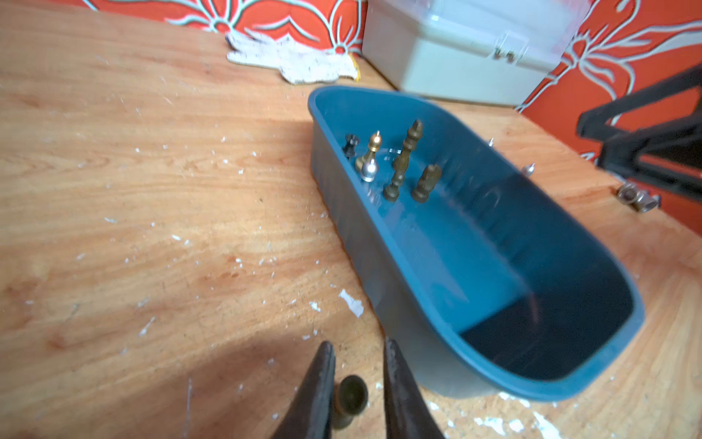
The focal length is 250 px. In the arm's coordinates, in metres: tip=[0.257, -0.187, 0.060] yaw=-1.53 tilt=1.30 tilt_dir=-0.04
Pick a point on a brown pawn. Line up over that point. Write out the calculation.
Brown pawn: pixel (432, 171)
Going straight down, the gripper lands at: (329, 388)
Offset right in the image ≈ 0.078 m
Offset up in the image ≈ 0.158 m
Image right, in the arm's axes = (cos(yaw), sin(yaw)) = (cos(-1.53), sin(-1.53)) = (0.041, -0.999)
Image up, in the arm's axes = (-sin(yaw), cos(yaw)) = (0.999, 0.041)
Move = offset right × image right + offset up × image up = 0.078 × (0.041, -0.999) + 0.158 × (0.999, 0.041) = (0.161, -0.071) m
New position = tip + move = (0.257, -0.187) + (0.161, -0.071) = (0.418, -0.258) m
Length of the move = √(0.161² + (-0.071)²) = 0.176 m
Already lined up (within 0.02 m)? 0.176 ≥ 0.02, so no
